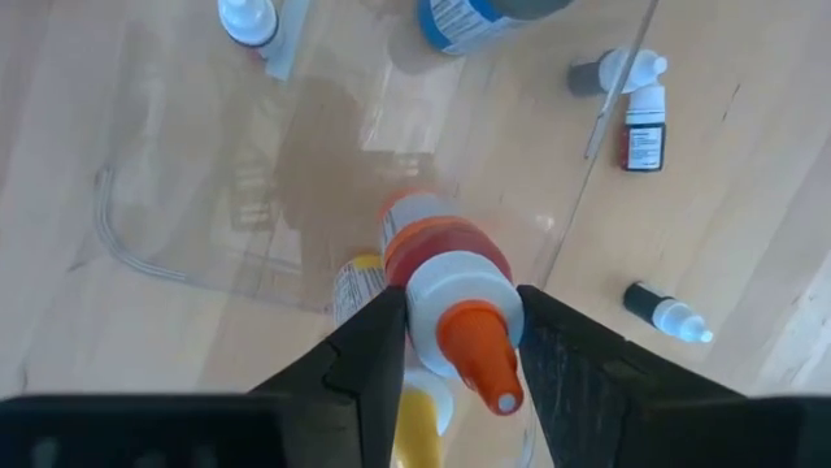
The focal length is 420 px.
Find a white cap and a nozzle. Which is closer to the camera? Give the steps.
White cap: pixel (249, 20), depth ≈ 13.4 cm
Nozzle: pixel (471, 330), depth ≈ 8.6 cm
Depths: 8.6 < 13.4
Closer to the camera: nozzle
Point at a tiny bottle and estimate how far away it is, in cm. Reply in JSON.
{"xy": [644, 130], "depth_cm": 20.2}
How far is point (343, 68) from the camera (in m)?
0.183
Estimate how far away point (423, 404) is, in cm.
11.2
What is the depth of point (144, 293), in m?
0.189
